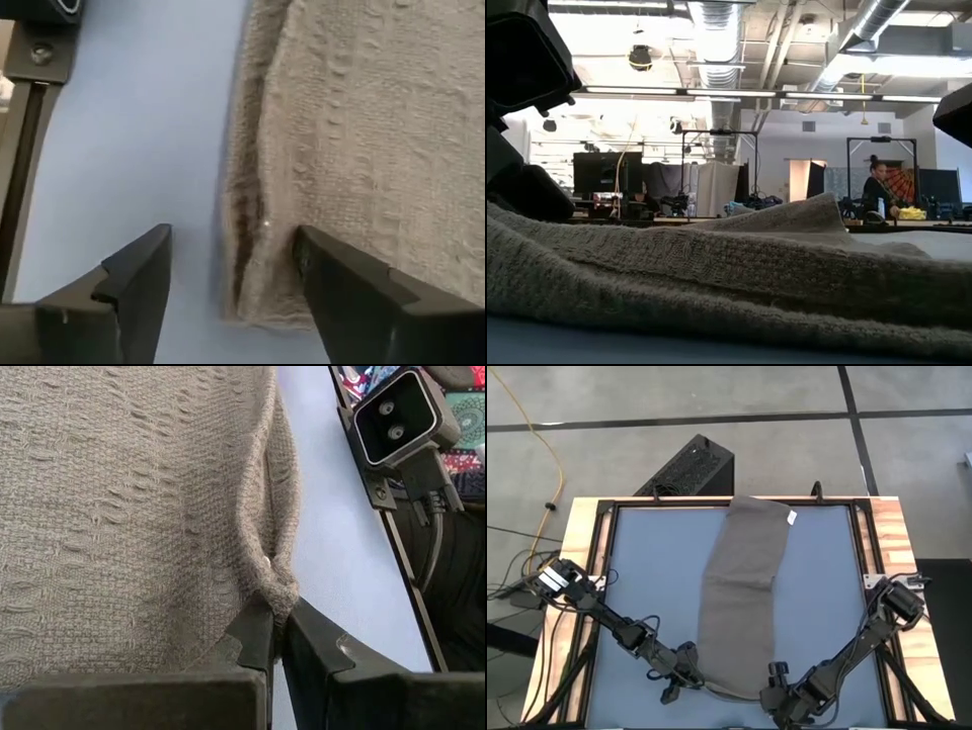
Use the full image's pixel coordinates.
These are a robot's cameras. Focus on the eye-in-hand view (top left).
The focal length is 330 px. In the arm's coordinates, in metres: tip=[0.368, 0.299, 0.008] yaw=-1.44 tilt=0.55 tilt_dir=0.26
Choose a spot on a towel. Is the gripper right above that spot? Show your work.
Towel: at (382, 141)
Going straight down, the gripper lands at: (231, 239)
Gap right in the picture ~ 0.057 m
Gap up in the picture ~ 0.036 m
Picture right, in the arm's axes = (cos(yaw), sin(yaw)) = (cos(-1.44), sin(-1.44)) = (0.130, -0.991)
Picture up, in the arm's axes = (-sin(yaw), cos(yaw)) = (0.991, 0.130)
Move = gap right * picture right + gap up * picture up = 0.057 * (0.130, -0.991) + 0.036 * (0.991, 0.130) = (0.043, -0.052) m
New position = tip + move = (0.368, 0.299) + (0.043, -0.052) = (0.411, 0.247) m
Length of the move = sqrt(0.043**2 + (-0.052)**2) = 0.067 m
Lined up (within 0.02 m)? 0.067 >= 0.02, so no
